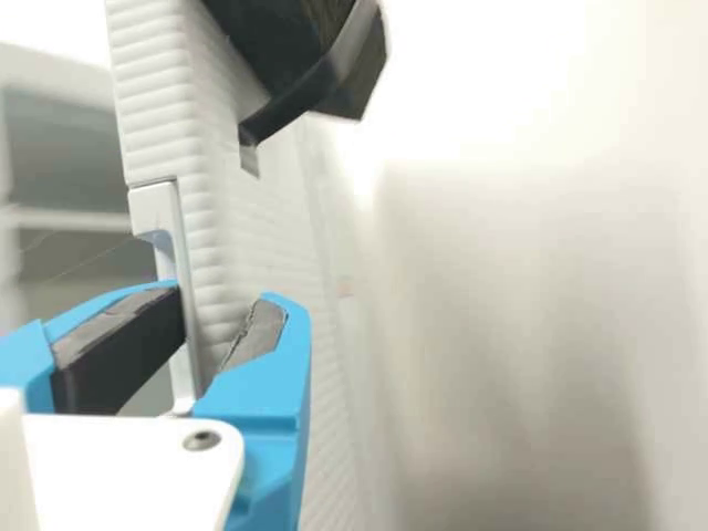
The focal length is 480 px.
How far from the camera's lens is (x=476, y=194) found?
1.067 ft

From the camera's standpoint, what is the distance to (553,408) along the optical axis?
0.302m

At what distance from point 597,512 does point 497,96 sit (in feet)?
0.885

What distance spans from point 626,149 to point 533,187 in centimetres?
5.8

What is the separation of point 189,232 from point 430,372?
0.226 meters

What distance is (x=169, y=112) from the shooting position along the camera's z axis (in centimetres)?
13.8

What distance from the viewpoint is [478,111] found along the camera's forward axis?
0.331 meters

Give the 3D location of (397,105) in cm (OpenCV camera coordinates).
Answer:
(2.8, -11.4, 34.5)

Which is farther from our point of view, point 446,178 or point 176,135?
point 446,178

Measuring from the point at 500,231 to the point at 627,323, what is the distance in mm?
93

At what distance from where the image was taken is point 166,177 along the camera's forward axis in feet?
0.449

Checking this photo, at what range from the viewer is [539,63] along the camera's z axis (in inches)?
12.74

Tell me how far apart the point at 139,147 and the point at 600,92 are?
28.8 cm

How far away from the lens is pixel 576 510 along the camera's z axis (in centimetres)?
29.5

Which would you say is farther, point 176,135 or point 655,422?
point 655,422

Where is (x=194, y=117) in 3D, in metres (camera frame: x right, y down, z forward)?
(-0.047, -0.042, 0.138)

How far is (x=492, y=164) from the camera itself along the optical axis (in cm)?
32.4

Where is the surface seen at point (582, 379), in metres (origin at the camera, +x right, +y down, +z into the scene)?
(0.138, 0.071, 0.300)

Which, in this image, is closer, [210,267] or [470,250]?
[210,267]

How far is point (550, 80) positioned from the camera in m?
0.320

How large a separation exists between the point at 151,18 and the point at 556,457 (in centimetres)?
30.8
